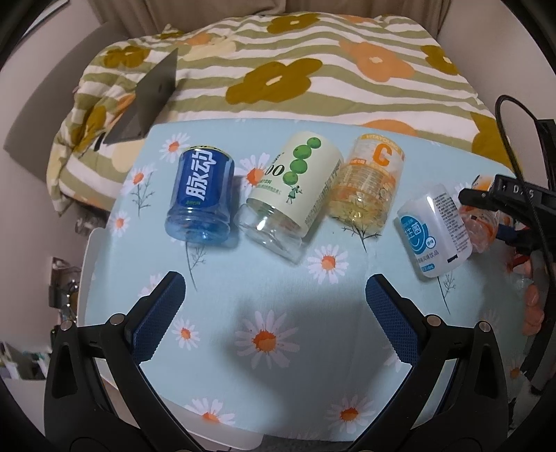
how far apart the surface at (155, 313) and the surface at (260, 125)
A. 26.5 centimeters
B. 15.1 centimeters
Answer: A
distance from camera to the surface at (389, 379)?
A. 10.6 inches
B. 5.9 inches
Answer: B
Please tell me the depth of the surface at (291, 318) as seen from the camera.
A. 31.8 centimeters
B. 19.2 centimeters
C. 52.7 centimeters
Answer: B
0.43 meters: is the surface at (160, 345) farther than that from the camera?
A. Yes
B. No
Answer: B
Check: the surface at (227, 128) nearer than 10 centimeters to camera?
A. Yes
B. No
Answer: B
